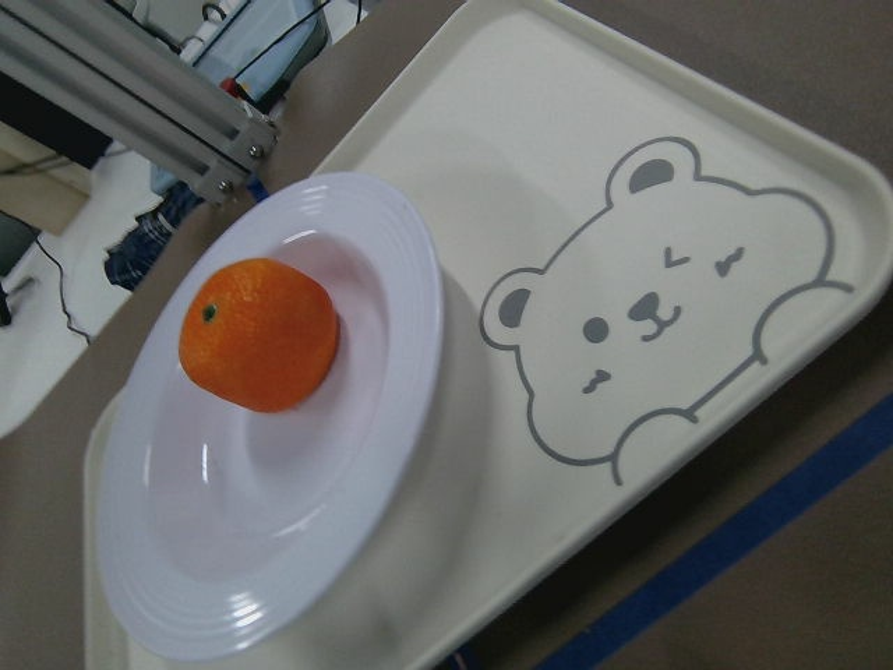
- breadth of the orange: 2.6 in
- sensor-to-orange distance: 10.6 in
